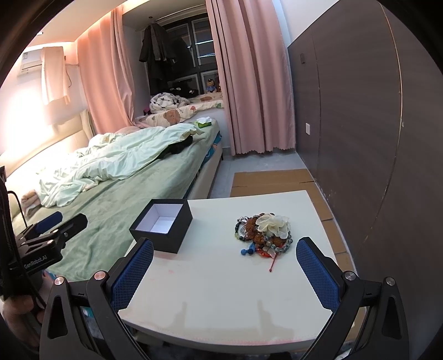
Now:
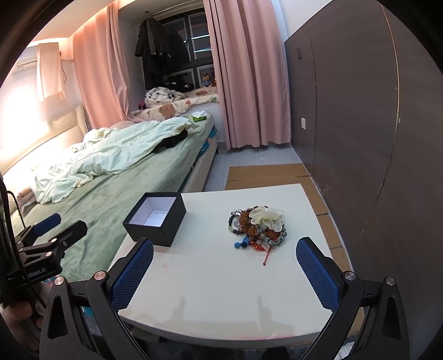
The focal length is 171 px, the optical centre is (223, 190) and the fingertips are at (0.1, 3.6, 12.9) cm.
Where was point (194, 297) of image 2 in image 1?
[197, 302]
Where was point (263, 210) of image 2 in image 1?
[269, 217]
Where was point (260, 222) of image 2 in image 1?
[267, 230]
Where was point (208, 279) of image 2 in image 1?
[213, 285]
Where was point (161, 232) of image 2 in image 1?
[168, 239]
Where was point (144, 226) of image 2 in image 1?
[151, 233]
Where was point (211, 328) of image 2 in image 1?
[213, 332]
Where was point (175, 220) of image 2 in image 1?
[181, 226]
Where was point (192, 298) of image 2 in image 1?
[194, 302]
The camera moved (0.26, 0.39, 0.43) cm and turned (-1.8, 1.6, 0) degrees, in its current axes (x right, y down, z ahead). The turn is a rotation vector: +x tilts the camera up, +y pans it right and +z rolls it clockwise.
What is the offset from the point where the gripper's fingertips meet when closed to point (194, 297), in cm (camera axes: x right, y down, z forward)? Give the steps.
In image 1: (197, 302)
Lens distortion: too large to triangulate
Depth by eye ≈ 23.3 cm
Right of the camera ≈ -4.8 cm
Down from the camera ≈ 17.1 cm
From the fingertips = (right, down, depth) − fingertips = (-4.8, 17.1, 23.3) − (0.1, 3.6, 12.9) = (-4.9, 13.5, 10.4) cm
Between the fingers? no
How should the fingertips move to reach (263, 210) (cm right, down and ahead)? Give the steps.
In image 1: (269, 217)
Lens distortion: small
With the camera's turn undone = (269, 217) rotated by (1.8, -1.6, 0) degrees = (264, 211)
Parallax in x = 264 − 263 = 1 px, too small to triangulate
Depth by eye ≈ 29.2 cm
Right of the camera = (x − centre x) × depth / focal length = (263 − 223) × 29.2 / 171 = 6.8 cm
Down from the camera = (y − centre y) × depth / focal length = (210 − 190) × 29.2 / 171 = 3.4 cm
From the fingertips = (right, down, depth) − fingertips = (6.8, 3.4, 29.2) − (0.1, 3.6, 12.9) = (6.7, -0.2, 16.3) cm
Between the fingers? no
